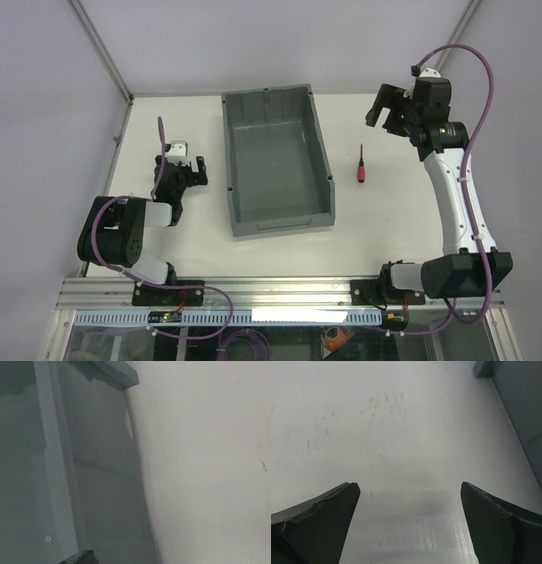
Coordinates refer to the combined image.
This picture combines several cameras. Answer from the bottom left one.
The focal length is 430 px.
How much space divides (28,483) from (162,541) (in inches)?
7.43

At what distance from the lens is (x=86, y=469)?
0.366 metres

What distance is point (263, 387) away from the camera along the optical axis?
433 millimetres

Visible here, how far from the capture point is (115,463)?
0.420m

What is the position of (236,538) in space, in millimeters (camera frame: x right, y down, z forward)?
(101, 77, 418)

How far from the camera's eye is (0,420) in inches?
22.97

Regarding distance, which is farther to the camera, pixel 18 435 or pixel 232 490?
pixel 18 435

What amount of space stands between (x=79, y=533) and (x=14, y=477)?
269 mm

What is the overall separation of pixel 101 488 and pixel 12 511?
0.694 feet

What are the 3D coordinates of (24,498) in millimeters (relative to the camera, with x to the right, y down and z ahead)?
(-129, 45, 547)

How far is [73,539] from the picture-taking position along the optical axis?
308 mm

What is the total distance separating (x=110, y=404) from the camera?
45.1cm

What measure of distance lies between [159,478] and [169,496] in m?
0.024

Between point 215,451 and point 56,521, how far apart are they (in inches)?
7.70

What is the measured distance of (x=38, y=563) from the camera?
20.52 inches

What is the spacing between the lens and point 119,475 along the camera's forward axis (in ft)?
1.384

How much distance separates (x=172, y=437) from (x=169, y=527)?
0.099m

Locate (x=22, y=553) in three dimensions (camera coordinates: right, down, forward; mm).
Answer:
(-131, 109, 534)

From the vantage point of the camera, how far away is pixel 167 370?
489mm
